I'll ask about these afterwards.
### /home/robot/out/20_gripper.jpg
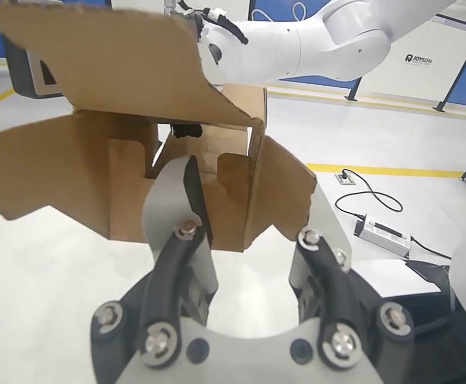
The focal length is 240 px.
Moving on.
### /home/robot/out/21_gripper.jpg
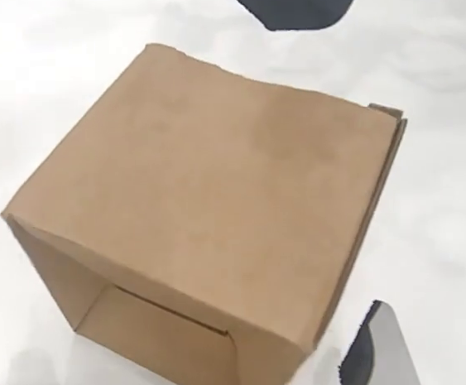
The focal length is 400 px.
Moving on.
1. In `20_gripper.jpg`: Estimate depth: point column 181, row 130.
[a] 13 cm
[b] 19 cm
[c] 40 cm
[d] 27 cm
b
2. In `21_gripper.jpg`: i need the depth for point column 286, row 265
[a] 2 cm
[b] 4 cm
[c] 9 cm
c
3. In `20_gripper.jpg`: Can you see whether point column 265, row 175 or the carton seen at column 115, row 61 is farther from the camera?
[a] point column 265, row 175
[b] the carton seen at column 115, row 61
a
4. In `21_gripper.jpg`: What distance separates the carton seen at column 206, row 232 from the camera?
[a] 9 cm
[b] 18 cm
a
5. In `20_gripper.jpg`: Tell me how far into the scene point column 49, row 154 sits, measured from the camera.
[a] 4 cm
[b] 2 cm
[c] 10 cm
c
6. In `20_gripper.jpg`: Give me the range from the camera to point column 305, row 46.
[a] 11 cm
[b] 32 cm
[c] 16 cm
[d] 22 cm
b
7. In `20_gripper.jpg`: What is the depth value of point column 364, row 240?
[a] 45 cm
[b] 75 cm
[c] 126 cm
c
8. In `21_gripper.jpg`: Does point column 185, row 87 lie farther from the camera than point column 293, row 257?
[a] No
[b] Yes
b
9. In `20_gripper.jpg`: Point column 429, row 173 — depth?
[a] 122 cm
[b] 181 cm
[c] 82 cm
b
